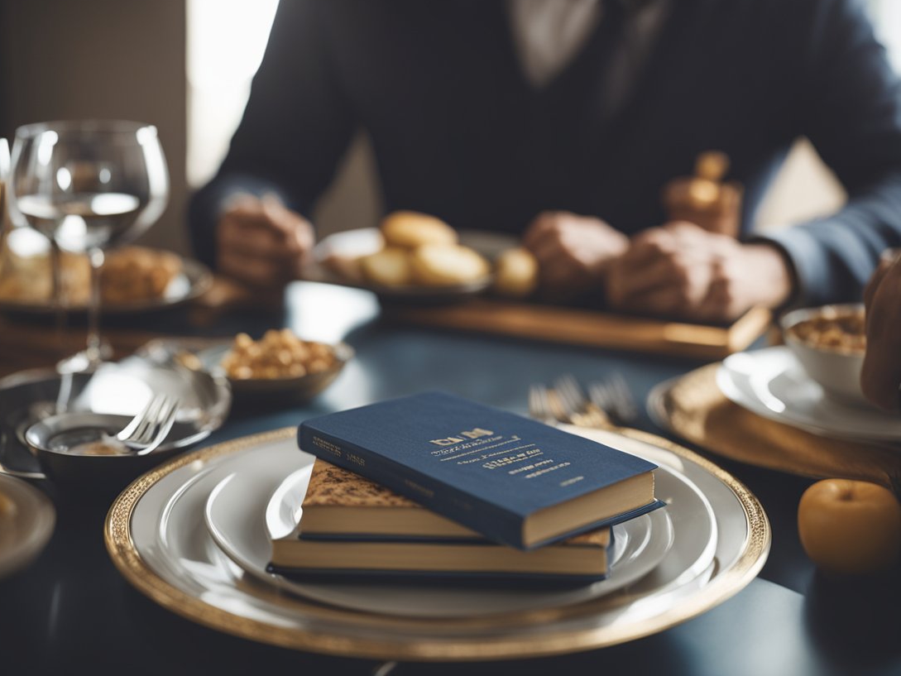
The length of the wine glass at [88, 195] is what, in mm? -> 181mm
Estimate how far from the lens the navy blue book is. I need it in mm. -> 687mm
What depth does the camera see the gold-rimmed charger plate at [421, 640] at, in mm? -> 620mm
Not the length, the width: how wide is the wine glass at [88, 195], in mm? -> 115mm
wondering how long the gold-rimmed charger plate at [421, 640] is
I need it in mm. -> 286mm
